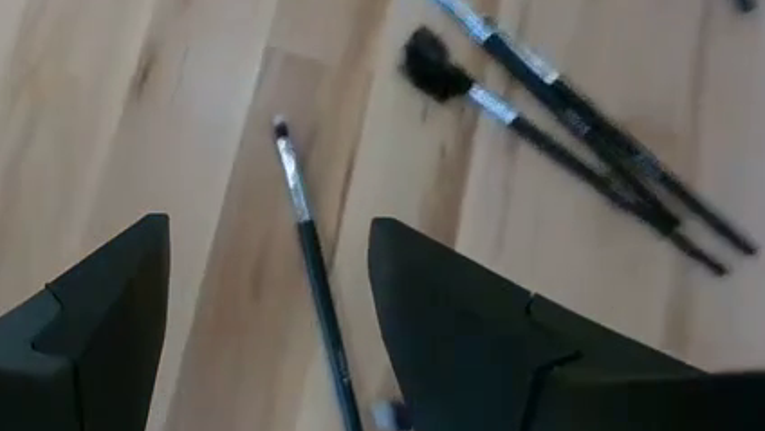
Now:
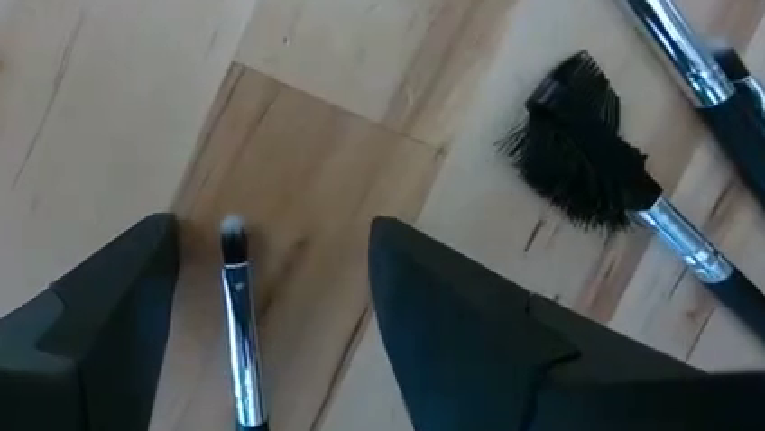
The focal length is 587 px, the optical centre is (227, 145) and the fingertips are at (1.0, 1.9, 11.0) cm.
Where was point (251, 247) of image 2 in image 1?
[289, 129]
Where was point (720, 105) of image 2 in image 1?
[488, 41]
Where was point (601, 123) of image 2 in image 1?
[440, 54]
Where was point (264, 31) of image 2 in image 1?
[279, 31]
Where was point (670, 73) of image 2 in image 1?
[465, 30]
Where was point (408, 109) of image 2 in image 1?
[351, 58]
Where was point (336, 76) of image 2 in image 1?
[316, 46]
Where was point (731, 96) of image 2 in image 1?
[491, 36]
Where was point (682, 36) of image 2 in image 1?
[466, 13]
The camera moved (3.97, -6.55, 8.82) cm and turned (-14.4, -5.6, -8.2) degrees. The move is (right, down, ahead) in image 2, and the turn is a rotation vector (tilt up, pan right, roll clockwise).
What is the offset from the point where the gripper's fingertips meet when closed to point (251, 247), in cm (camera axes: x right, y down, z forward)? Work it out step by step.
In image 1: (289, 129)
Lens distortion: small
Corrected for the turn = (289, 129) rotated by (14.4, 5.6, 8.2) degrees = (364, -10)
Disparity in y = -10 - 247 = -257 px
Pixels from centre = -10 - 145 = -155 px
Depth = (focal length * move down - pixels from centre * move ahead) / disparity = (587 * (-6.55) - (-155) * 8.82) / (-257) = (-3844.85 - (-1367.1)) / (-257) = -2477.75 / (-257) = 9.6 cm
Right of the camera = (x - centre x) * depth / focal length = (251 - 227) * 9.6 / 587 = 0.4 cm
Down from the camera = (y - centre y) * depth / focal length = (247 - 145) * 9.6 / 587 = 1.7 cm
From the fingertips = (right, down, depth) - fingertips = (0.4, 1.7, 9.6) - (1.0, 1.9, 11.0) = (-0.6, -0.2, -1.4) cm
Is that point where the fingertips would close? yes
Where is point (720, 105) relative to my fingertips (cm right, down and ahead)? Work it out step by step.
In image 1: (488, 41)
Lens distortion: small
Corrected for the turn = (488, 41) rotated by (14.4, 5.6, 8.2) degrees = (609, -82)
Disparity in y = -82 - 105 = -187 px
Pixels from centre = -82 - 145 = -227 px
Depth = (focal length * move down - pixels from centre * move ahead) / disparity = (587 * (-6.55) - (-227) * 8.82) / (-187) = (-3844.85 - (-2002.14)) / (-187) = -1842.71 / (-187) = 9.9 cm
Right of the camera = (x - centre x) * depth / focal length = (720 - 227) * 9.9 / 587 = 8.3 cm
Down from the camera = (y - centre y) * depth / focal length = (105 - 145) * 9.9 / 587 = -0.7 cm
From the fingertips = (right, down, depth) - fingertips = (8.3, -0.7, 9.9) - (1.0, 1.9, 11.0) = (7.3, -2.6, -1.1) cm
Is that point where the fingertips would close? no
